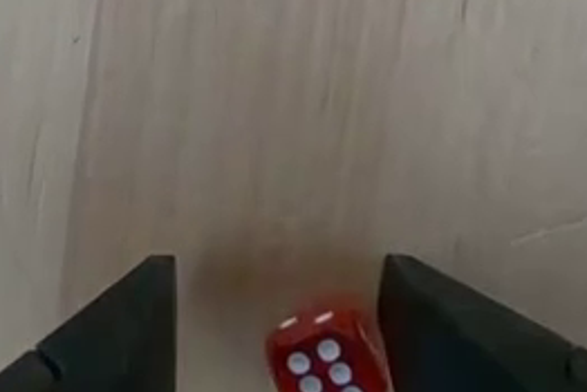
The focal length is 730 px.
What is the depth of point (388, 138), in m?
0.103
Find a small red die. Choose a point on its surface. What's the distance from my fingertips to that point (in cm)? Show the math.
Where the fingertips would meet: at (291, 285), depth ~ 10.9 cm
Small red die: at (326, 370), depth ~ 10.2 cm
Forward = object depth - fingertip depth = 10.2 - 10.9 = -0.7 cm
Right of the fingertips ~ 0.4 cm
Down from the fingertips ~ 1.1 cm
Straight-line distance = sqrt(forward**2 + right**2 + down**2) = sqrt((-0.7)**2 + 0.4**2 + 1.1**2) = 1.4 cm
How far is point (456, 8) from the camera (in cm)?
10.0
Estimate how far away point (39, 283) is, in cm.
11.3
